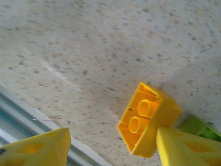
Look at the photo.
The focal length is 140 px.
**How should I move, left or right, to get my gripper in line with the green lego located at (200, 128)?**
right

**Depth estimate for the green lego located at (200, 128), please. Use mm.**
107

